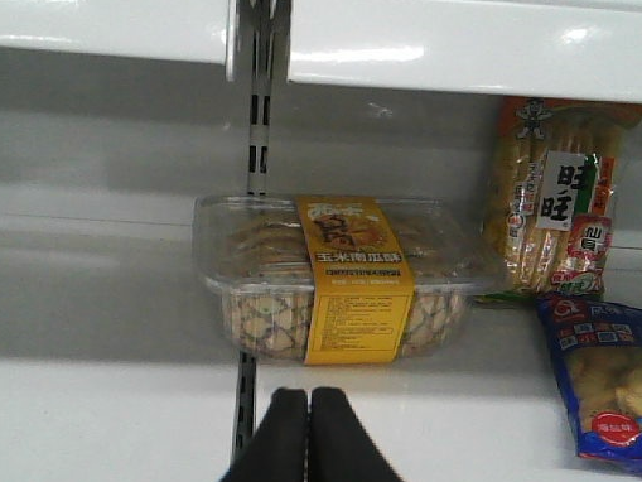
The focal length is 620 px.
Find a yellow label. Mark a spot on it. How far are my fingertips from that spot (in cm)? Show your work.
Where the fingertips would meet: at (313, 433), depth ≈ 12.0 cm
Yellow label: at (363, 278), depth ≈ 44.7 cm
Ahead = object depth - fingertip depth = 44.7 - 12.0 = 32.7 cm
Right of the fingertips ≈ 3.6 cm
Down from the fingertips ≈ -3.0 cm
Total distance = √(ahead² + right² + down²) = √(32.7² + 3.6² + (-3.0)²) = 33.0 cm
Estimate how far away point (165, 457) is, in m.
0.41
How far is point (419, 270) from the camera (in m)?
0.47
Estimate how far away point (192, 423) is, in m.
0.44
